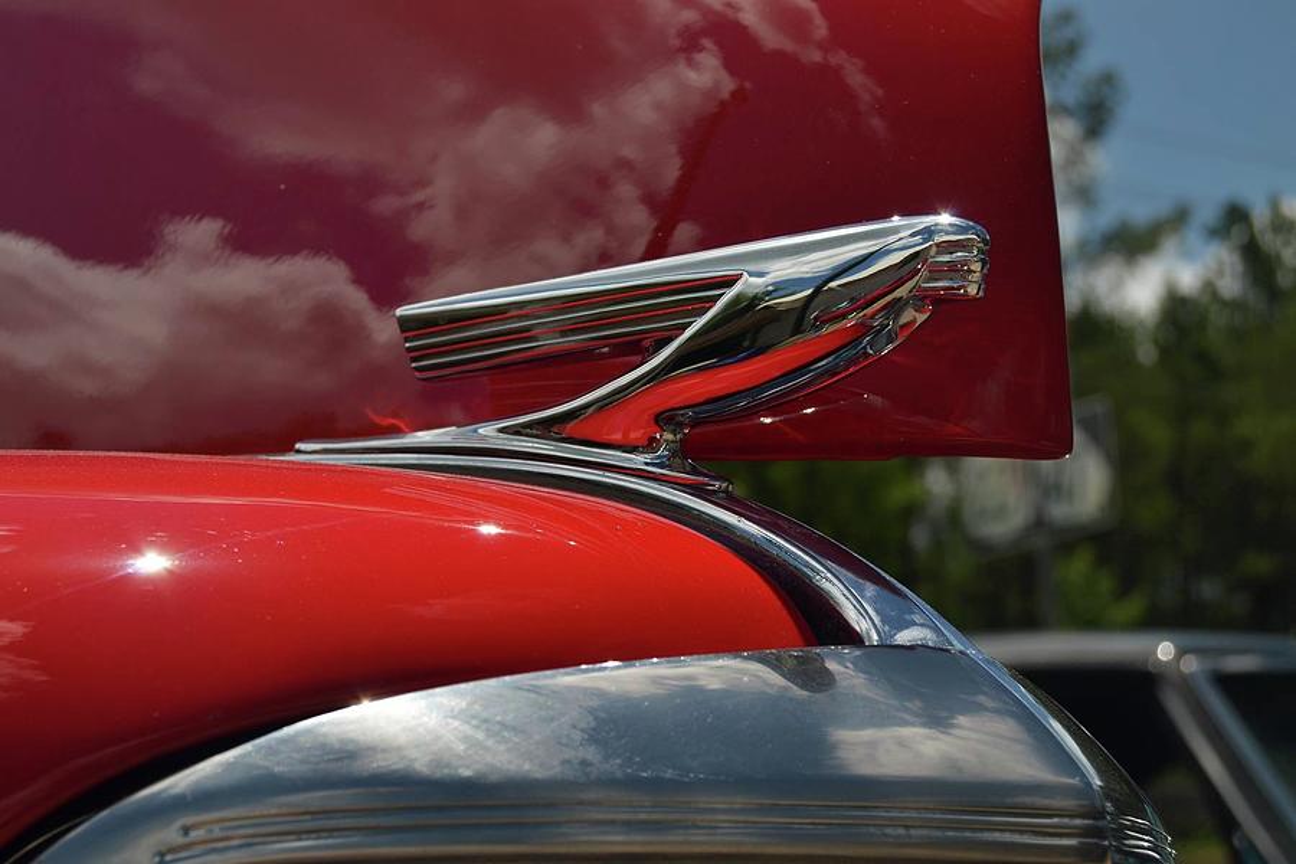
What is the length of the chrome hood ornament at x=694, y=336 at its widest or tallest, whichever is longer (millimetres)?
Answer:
295 mm.
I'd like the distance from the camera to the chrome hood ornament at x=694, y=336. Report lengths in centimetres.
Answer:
94.0 cm.
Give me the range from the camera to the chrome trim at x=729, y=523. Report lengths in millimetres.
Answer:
909 mm.
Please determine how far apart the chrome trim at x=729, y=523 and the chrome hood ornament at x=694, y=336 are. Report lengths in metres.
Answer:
0.083 m.
